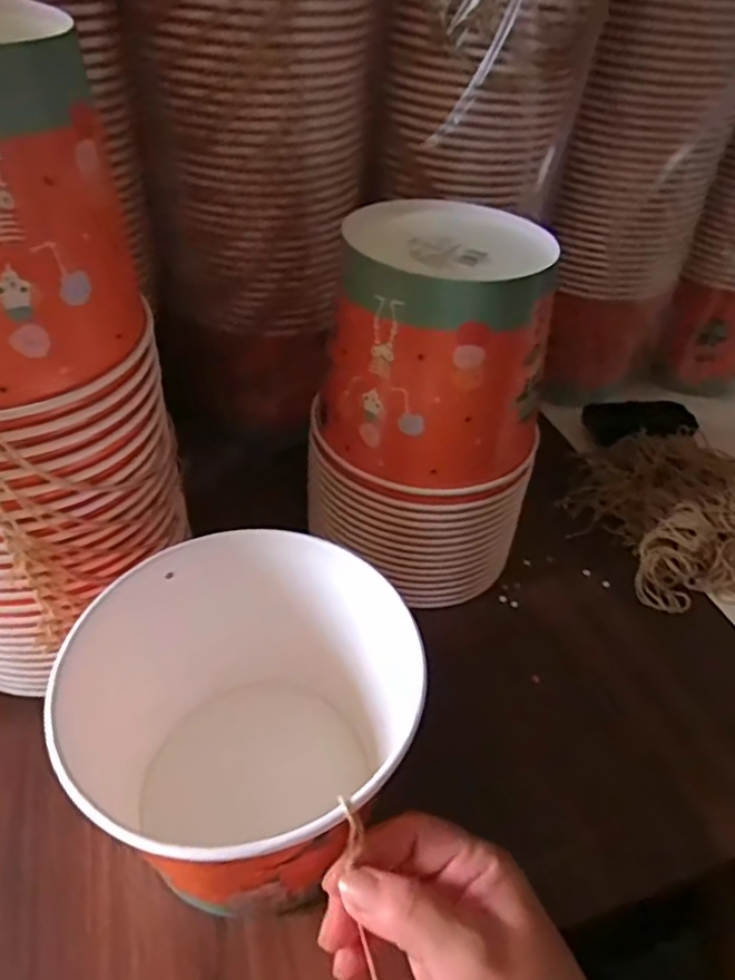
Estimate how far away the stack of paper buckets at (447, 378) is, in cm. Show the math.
Endpoints: (478, 204), (410, 607)
Actual size ~ 28.7 cm
Size in the image = sqrt((478 - 410)**2 + (607 - 204)**2) = 409 px
Focal length ~ 650 px
Distance = focal length * actual size / size in the image = 650 * 28.7 / 409 = 45.6 cm
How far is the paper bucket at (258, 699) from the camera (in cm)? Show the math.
Endpoints: (228, 531), (228, 915)
Actual size ~ 20.2 cm
Size in the image = 915 - 531 = 384 px
Distance = focal length * actual size / size in the image = 650 * 20.2 / 384 = 34.2 cm
